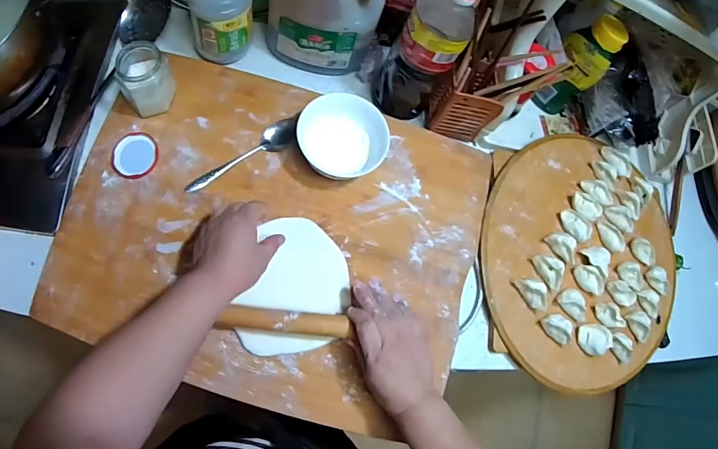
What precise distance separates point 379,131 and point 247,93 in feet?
0.639

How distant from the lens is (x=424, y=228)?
1.984 ft

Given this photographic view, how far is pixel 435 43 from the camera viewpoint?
470 mm

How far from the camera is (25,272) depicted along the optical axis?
482 mm

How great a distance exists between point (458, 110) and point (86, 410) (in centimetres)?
55.0

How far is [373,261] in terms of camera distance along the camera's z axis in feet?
1.901

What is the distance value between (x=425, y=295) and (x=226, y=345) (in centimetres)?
26.7

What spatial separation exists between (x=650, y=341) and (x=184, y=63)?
2.860 ft

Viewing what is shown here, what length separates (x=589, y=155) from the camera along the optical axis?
680 millimetres

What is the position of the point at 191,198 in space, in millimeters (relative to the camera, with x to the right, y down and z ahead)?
(-217, -34, 548)

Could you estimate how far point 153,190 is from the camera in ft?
1.769

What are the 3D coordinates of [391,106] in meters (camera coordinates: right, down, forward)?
(0.049, -0.169, 0.626)

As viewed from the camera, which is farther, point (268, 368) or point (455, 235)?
point (455, 235)

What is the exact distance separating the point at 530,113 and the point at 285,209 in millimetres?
452

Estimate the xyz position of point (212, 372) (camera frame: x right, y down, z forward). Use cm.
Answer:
(-17.2, 17.7, 48.8)

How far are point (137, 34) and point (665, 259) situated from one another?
38.72 inches

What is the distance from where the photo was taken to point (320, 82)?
0.645 m

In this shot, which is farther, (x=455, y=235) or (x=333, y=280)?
(x=455, y=235)

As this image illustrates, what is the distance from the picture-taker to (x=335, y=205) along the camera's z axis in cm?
58.8

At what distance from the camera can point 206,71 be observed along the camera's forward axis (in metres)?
0.597
